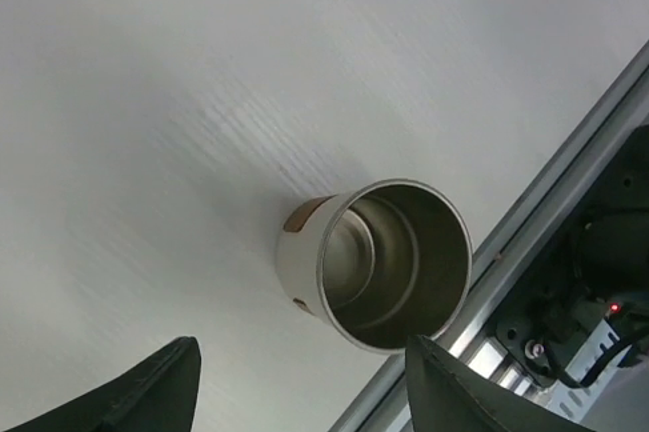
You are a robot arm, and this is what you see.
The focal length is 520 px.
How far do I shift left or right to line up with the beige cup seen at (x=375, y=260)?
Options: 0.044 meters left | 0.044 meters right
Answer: 0.044 meters right
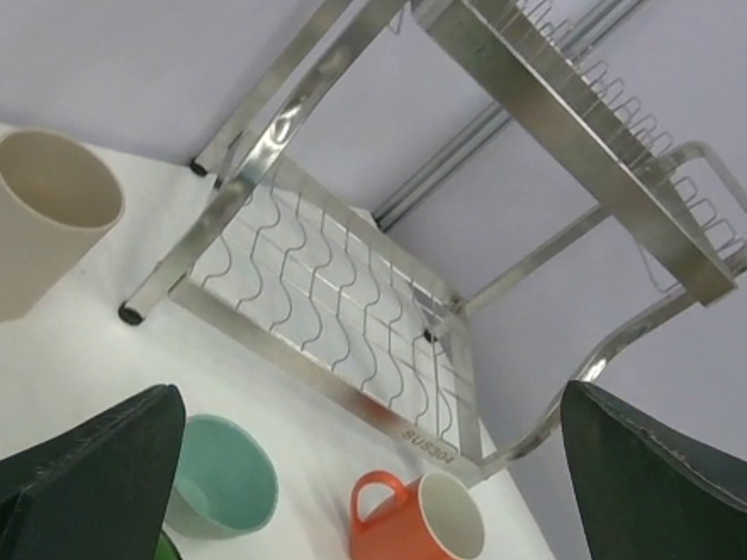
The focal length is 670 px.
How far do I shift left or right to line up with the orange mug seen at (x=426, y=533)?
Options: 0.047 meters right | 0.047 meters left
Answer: 0.047 meters right
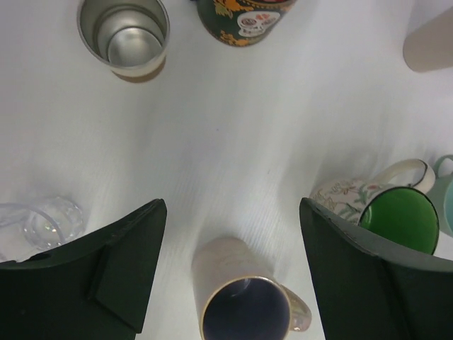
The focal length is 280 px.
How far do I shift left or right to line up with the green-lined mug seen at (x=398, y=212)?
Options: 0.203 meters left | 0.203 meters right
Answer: 0.203 meters right
